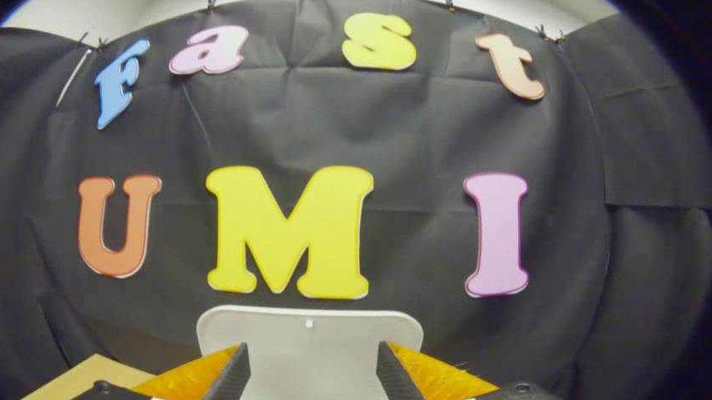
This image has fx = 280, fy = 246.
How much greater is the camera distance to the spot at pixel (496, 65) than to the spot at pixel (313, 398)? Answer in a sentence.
My estimate is 38.2 cm.
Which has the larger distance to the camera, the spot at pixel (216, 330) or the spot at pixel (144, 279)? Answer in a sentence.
The spot at pixel (144, 279) lies farther out.
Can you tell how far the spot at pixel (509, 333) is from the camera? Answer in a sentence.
It's about 50.9 cm away.
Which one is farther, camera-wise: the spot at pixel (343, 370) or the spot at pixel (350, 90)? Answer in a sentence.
The spot at pixel (350, 90) is the farther one.
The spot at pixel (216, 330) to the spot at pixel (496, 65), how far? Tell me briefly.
Looks like 84.2 cm.
